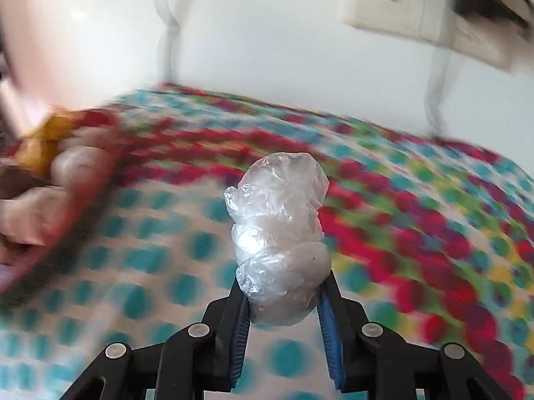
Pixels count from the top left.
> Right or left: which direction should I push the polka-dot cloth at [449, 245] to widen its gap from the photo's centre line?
right
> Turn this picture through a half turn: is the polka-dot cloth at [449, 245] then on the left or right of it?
left
